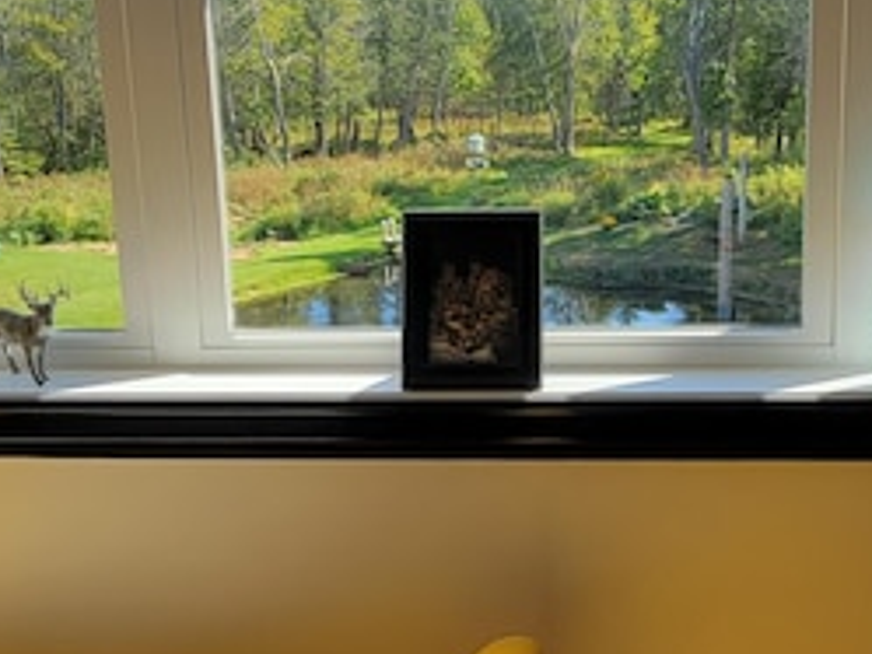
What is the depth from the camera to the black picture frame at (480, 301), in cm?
140.3
